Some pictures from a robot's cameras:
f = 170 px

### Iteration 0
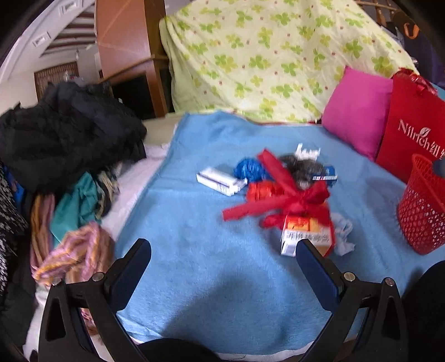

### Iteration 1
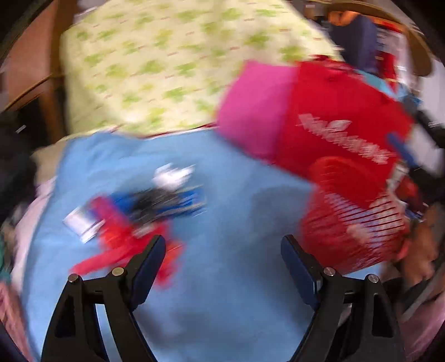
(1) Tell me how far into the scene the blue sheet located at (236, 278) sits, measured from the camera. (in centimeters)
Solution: 24.3
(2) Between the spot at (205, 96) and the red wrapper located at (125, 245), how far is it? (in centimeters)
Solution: 86.7
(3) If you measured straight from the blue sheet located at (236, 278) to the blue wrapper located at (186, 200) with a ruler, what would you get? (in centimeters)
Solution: 16.9
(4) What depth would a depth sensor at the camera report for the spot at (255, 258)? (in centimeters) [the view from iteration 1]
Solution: 27.2
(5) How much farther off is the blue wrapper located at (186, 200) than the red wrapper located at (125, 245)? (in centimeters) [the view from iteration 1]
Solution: 10.1
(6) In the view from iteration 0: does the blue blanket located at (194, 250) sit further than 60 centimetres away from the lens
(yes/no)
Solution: no
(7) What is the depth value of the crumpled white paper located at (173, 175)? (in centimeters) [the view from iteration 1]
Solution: 38.8
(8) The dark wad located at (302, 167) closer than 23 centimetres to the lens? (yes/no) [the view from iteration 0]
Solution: no
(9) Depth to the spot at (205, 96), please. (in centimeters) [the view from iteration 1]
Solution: 83.6
